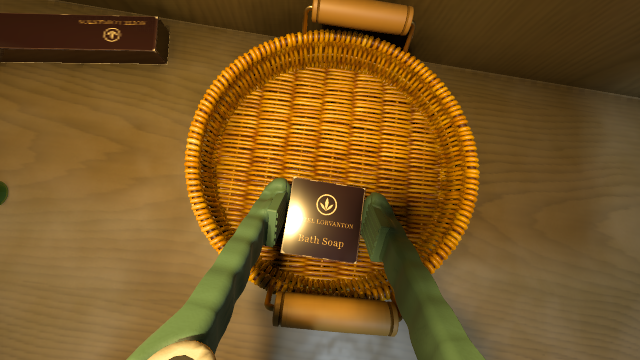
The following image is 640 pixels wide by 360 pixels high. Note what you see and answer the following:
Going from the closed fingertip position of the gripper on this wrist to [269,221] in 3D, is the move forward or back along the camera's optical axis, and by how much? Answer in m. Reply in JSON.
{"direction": "back", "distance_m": 0.038}

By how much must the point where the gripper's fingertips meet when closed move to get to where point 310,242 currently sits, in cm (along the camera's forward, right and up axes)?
(-0.9, -1.1, -2.3)

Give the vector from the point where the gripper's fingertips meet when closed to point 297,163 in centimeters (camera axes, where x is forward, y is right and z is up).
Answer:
(2.7, -2.3, 3.3)

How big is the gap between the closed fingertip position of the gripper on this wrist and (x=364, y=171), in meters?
0.051

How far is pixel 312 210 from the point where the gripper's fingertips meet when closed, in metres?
0.011

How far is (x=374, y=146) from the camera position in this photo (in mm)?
208

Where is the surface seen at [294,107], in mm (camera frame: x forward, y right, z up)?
(210, -22, 62)

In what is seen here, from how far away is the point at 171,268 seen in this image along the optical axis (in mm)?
189

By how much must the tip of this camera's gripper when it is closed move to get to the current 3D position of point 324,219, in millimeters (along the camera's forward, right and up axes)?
(-6, -1, -8)

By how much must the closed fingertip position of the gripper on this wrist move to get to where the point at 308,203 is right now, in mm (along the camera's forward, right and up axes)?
(-5, -12, 3)

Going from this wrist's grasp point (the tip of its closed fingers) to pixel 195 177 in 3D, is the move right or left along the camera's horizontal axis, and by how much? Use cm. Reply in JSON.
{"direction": "left", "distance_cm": 8.7}

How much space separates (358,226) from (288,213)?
0.050 metres

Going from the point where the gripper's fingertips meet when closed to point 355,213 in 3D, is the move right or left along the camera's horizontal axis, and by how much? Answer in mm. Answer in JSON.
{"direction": "right", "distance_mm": 21}

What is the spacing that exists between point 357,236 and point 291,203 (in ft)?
0.169

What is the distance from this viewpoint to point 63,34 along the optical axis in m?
0.194

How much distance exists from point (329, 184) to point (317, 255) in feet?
0.163

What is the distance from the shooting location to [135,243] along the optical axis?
0.625 feet

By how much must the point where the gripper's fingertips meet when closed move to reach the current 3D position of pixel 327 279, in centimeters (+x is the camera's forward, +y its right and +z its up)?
(1.2, 0.2, -5.7)

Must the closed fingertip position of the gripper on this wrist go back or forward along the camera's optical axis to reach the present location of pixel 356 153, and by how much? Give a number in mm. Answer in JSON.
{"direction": "forward", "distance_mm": 31}

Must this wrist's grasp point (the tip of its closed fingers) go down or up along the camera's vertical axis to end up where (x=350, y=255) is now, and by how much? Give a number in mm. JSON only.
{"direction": "down", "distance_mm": 32}
